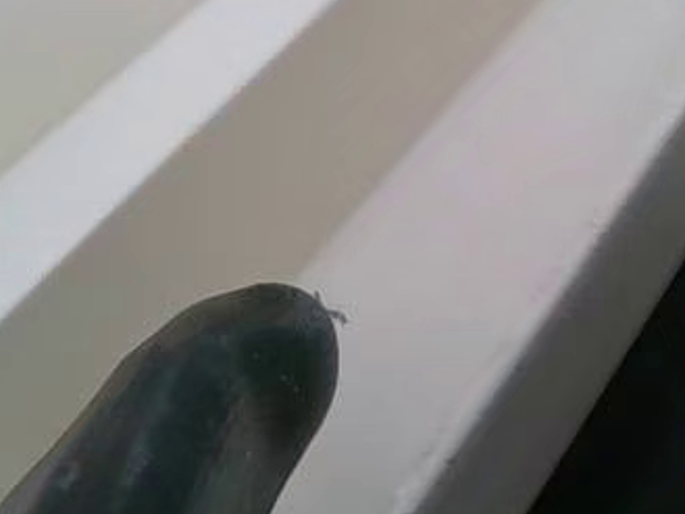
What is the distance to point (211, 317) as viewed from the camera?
8.3 centimetres

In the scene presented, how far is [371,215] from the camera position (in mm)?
160

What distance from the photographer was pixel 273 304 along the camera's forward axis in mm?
89

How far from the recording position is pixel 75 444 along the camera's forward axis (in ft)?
0.215

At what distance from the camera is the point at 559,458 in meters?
0.113

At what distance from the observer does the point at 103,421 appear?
0.067m
